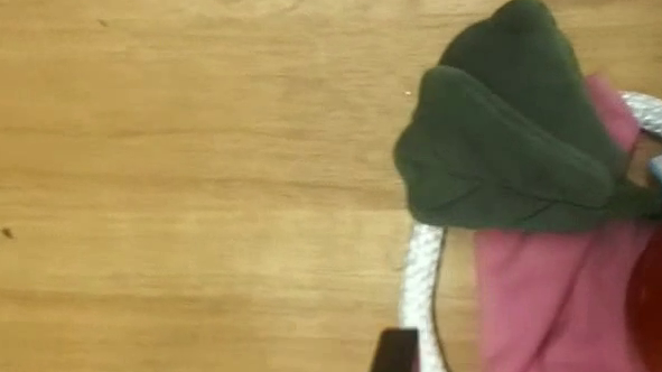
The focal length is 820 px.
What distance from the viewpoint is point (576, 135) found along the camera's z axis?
29.2cm

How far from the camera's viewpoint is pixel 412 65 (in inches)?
12.82

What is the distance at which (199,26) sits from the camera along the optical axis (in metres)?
0.343

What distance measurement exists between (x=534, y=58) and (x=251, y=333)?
163 mm

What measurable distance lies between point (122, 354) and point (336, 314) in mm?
94

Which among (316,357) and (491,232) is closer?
(491,232)

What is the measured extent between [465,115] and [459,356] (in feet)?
0.351

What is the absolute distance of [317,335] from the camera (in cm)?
34.7

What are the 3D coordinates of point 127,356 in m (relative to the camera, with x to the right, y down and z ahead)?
(-0.085, 0.073, 0.366)

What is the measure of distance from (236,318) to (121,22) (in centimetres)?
12.6

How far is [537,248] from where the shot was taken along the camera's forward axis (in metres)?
0.313

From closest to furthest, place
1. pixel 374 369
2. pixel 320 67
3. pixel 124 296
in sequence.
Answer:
pixel 374 369 < pixel 320 67 < pixel 124 296

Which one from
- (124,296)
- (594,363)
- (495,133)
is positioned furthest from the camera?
(124,296)

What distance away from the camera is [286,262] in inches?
13.63

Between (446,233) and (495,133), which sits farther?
(446,233)

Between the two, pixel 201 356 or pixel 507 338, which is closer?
pixel 507 338

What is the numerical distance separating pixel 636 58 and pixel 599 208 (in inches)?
2.56

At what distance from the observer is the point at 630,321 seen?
27.5 centimetres

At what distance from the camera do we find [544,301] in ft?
1.030

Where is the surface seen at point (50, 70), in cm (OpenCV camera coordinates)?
(-10.9, -4.5, 35.8)

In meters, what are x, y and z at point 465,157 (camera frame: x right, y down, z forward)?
(0.048, -0.010, 0.292)

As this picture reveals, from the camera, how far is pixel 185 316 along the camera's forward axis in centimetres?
35.8

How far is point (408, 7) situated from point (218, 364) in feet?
0.550
